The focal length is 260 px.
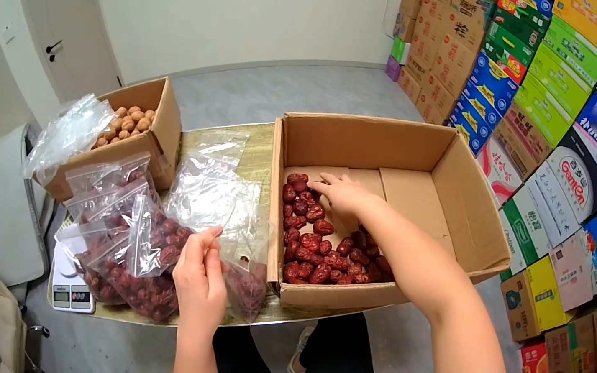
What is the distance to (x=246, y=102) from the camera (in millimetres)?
1985

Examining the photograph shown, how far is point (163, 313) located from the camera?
0.38m

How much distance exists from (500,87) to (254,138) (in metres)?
1.52

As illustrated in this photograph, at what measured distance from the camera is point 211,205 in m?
0.55

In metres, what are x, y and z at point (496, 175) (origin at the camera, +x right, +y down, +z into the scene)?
(1.218, -0.095, 1.243)

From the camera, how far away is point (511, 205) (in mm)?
1110

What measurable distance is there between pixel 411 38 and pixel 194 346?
2733 millimetres

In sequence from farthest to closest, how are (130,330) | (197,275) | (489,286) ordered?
(489,286), (130,330), (197,275)

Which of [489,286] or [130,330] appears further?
[489,286]

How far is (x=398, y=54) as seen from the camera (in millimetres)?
2200

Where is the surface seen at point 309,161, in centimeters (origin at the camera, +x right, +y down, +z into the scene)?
(2.6, -5.8, 60.0)

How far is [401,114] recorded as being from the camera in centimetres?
197.8

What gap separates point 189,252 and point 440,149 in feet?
1.88

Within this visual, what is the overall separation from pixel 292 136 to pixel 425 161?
1.094 ft

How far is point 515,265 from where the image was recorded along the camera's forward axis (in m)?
1.00

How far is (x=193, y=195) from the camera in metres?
0.55

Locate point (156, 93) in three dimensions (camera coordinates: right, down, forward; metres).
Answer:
(-0.361, -0.245, 0.558)

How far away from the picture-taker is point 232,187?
58.1 cm

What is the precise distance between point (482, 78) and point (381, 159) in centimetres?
137.0

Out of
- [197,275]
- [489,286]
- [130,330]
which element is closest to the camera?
[197,275]

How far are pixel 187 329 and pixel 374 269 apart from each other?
35.1 cm
